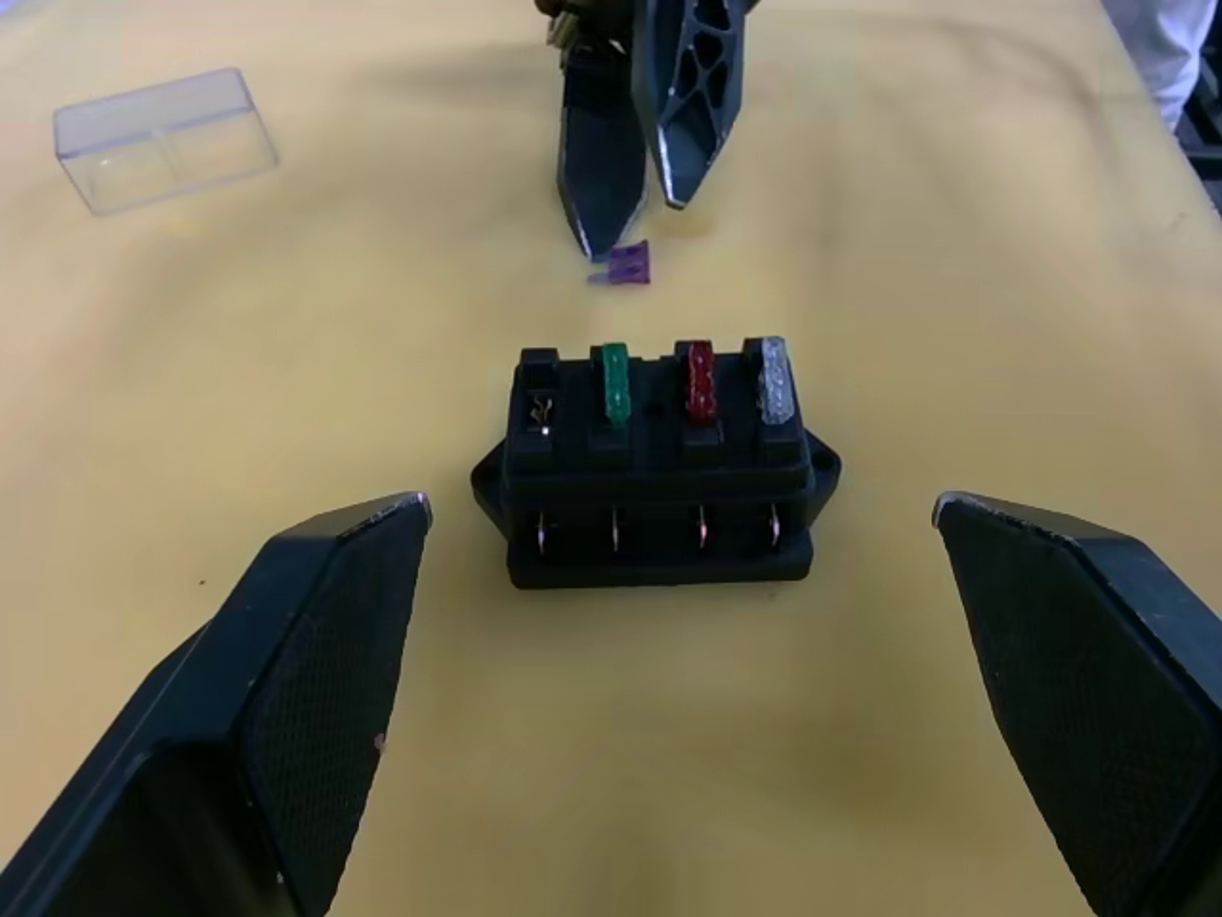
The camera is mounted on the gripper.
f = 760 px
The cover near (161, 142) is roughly 1.5 in across.
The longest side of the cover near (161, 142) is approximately 2.5 in.
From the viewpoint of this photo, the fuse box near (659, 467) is 5.7 in away.
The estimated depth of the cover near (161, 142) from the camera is 9.9 in.
